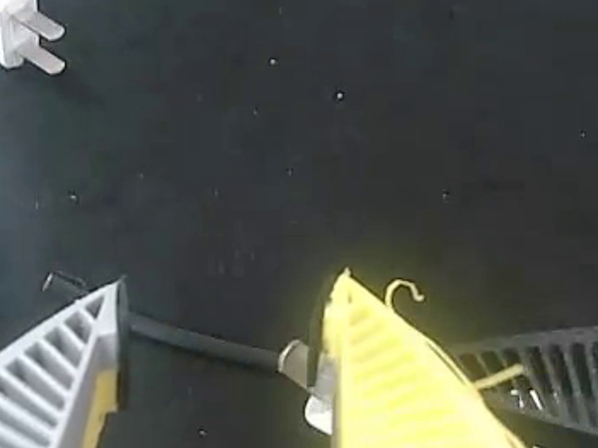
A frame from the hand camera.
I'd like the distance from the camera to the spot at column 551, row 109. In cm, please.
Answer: Depth: 27.0 centimetres.
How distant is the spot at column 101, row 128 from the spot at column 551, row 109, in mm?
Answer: Looks like 149 millimetres.
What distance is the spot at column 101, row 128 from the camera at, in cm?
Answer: Depth: 22.3 centimetres.
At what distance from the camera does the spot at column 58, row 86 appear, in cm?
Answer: 22.4 centimetres, roughly.
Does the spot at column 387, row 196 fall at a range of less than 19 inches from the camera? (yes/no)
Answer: Yes.
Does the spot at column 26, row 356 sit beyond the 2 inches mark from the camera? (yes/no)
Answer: Yes.
